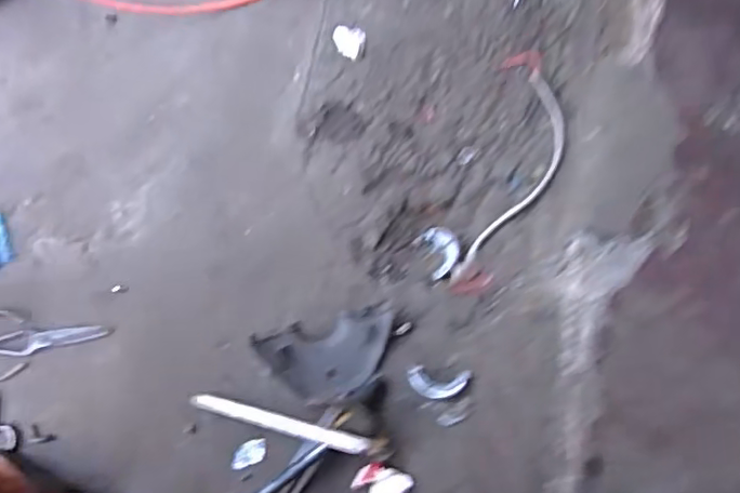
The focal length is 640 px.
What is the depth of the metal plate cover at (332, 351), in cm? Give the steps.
Endpoints: (252, 350), (397, 315)
True size: about 22.0 cm
Size in the image = sqrt((397 - 252)^2 + (350 - 315)^2) = 149 px
Distance from the camera = focal length * true size / size in the image = 640 * 22.0 / 149 = 94.5 cm
